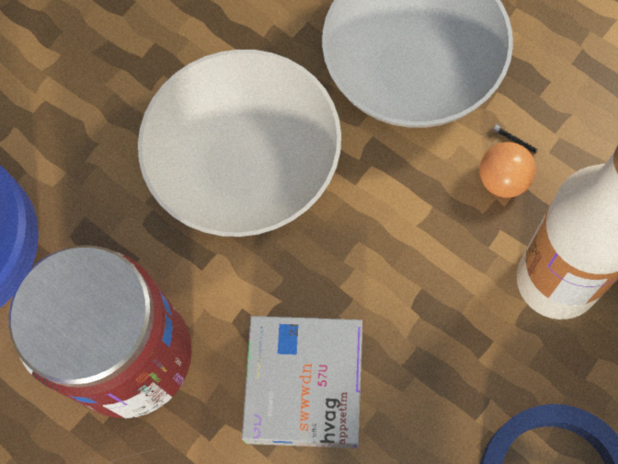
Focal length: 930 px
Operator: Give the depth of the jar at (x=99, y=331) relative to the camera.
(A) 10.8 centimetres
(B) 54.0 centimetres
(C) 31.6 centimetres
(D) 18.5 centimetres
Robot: (B)
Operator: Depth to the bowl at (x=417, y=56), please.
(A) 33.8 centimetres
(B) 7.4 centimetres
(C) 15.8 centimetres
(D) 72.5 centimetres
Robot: (D)
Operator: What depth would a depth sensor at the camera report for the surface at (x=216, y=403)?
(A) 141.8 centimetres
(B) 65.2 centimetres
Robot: (B)
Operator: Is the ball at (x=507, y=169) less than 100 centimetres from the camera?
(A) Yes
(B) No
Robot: (A)
